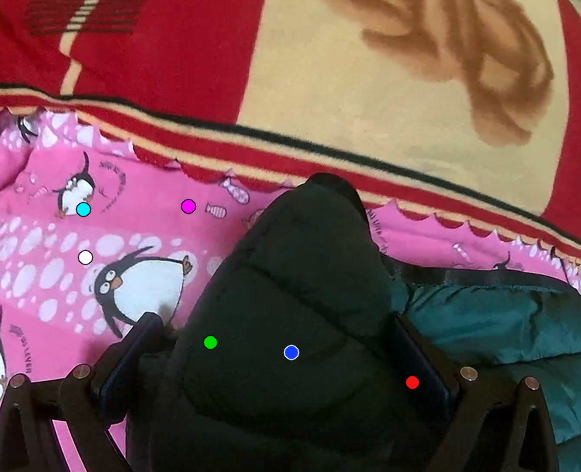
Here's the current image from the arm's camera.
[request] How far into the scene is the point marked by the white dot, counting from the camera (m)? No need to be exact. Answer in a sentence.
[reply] It's about 0.12 metres away.
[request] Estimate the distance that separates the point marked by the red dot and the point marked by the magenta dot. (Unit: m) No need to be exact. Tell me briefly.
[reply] Straight line: 0.15 metres.
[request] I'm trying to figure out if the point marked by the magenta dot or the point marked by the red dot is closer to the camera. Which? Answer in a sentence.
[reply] That would be the point marked by the red dot.
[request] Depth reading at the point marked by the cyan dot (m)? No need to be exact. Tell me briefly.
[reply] Depth: 0.14 metres.
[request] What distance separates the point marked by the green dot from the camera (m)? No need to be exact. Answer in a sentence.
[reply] The depth is 0.08 metres.
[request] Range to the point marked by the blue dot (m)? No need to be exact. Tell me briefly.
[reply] Roughly 0.08 metres.
